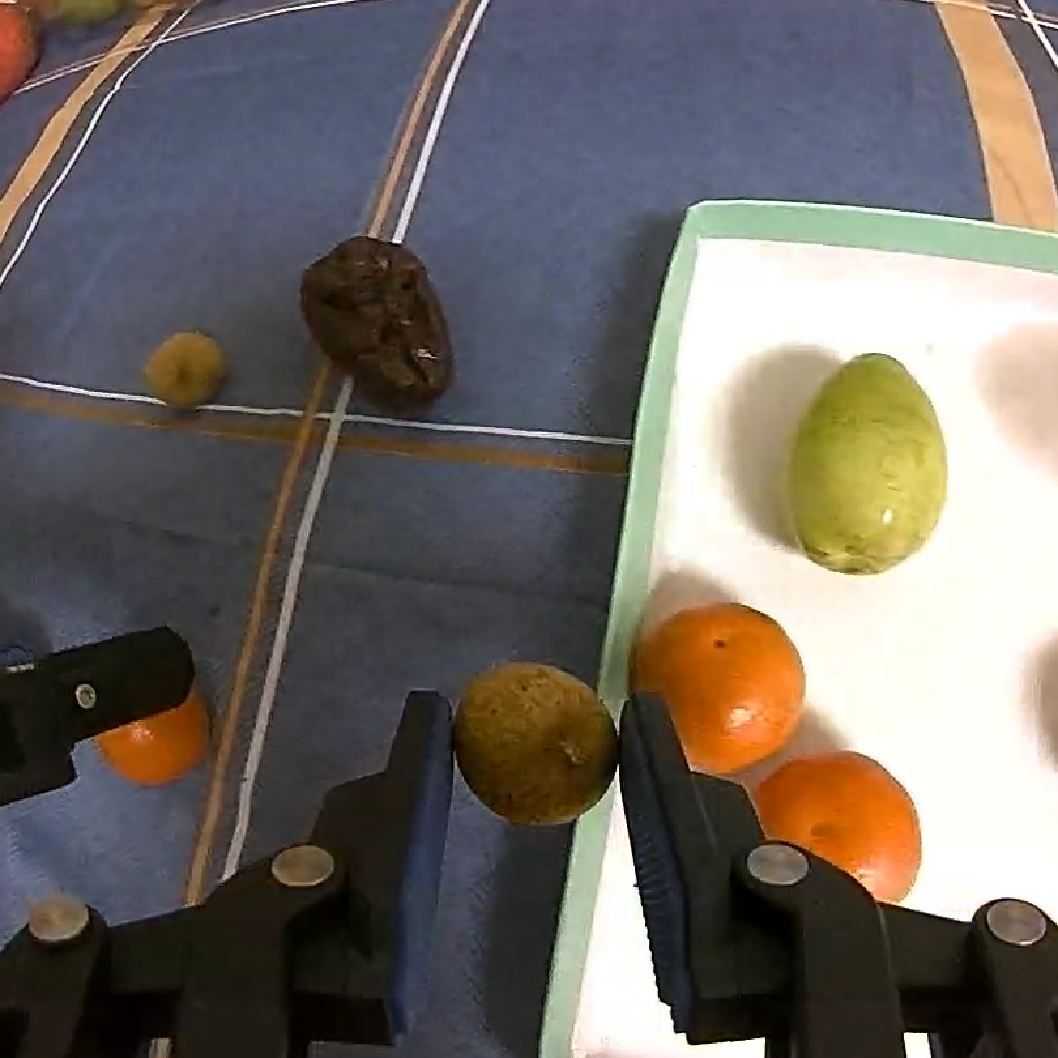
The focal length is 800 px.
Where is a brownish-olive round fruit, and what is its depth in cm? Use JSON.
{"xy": [534, 743], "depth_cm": 11.5}
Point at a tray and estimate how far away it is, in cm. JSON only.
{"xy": [649, 449], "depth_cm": 17.8}
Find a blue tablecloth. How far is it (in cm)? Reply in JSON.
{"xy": [558, 162], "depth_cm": 25.3}
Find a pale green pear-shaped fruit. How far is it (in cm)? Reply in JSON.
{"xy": [867, 465], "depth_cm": 15.6}
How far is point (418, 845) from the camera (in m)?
0.084
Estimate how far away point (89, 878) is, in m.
0.190
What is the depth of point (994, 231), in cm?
18.2
